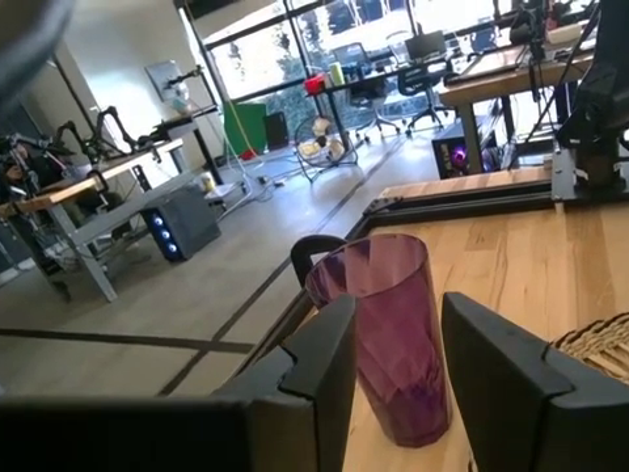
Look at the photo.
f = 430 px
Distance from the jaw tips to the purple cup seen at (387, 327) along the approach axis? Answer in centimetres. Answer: 14.9 centimetres
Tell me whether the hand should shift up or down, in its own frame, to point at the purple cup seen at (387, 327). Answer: down
